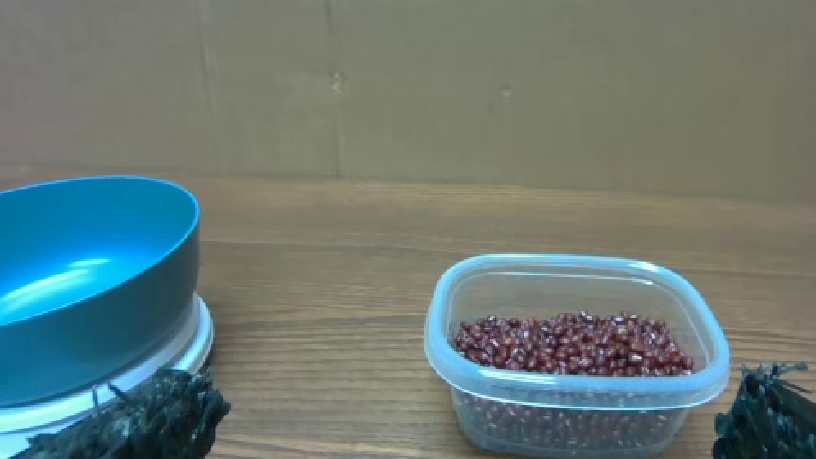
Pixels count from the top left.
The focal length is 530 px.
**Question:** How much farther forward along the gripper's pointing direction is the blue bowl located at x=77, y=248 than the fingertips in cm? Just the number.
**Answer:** 24.7

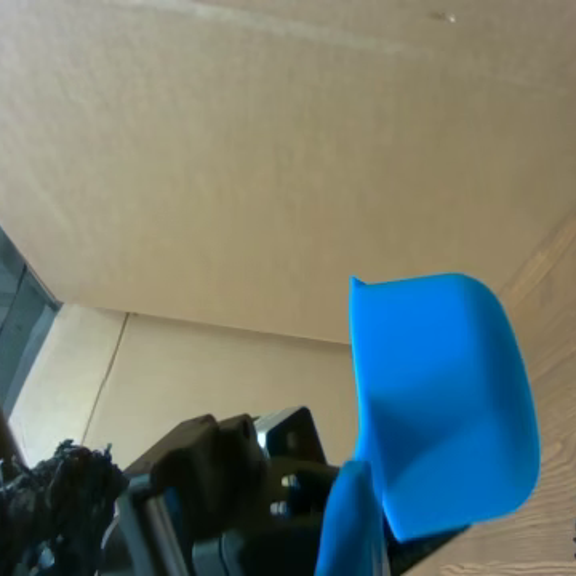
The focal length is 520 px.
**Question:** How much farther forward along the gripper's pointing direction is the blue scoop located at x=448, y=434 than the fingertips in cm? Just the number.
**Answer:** 3.8

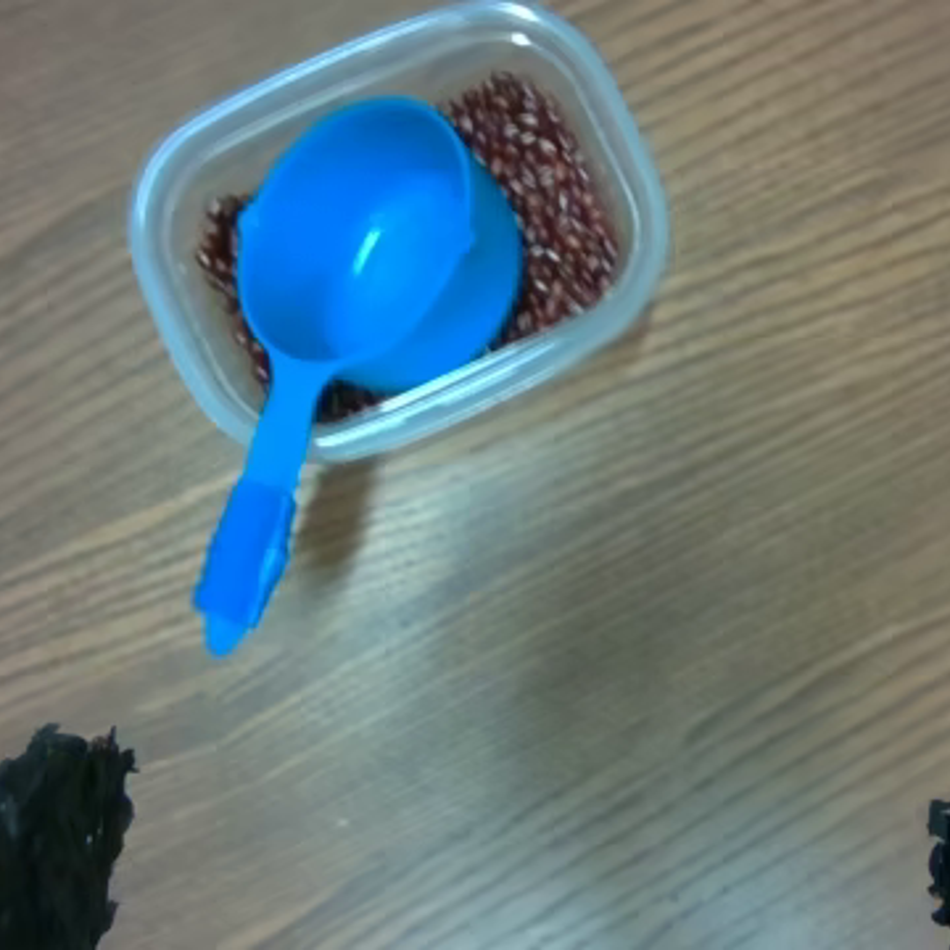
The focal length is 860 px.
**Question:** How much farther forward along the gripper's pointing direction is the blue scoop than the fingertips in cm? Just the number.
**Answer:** 22.0

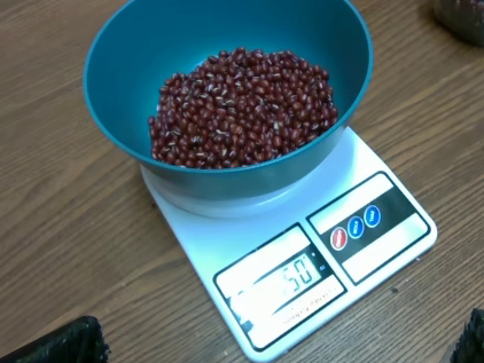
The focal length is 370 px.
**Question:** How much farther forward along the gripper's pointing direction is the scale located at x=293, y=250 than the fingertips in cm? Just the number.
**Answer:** 13.7

